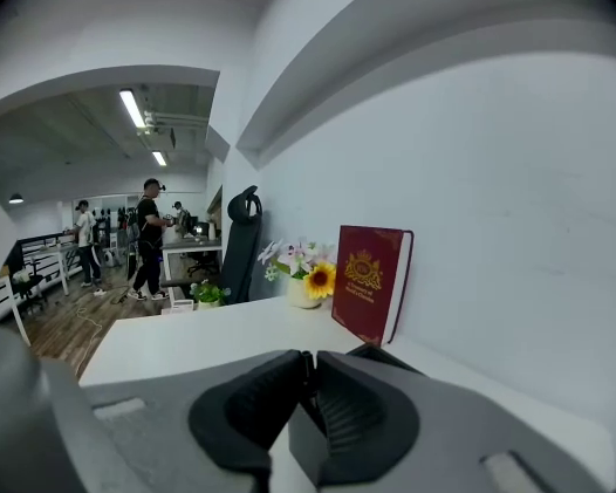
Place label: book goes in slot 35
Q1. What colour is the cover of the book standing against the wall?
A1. Dark red.

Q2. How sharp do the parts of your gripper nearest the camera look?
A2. The nearest parts of the gripper look blurry and out of focus.

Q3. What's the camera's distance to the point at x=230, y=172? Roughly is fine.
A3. The image puts the point at x=230, y=172 at a depth of 107 cm.

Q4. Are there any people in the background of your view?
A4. Yes, there are.

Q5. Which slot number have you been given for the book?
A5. The book goes in slot 35.

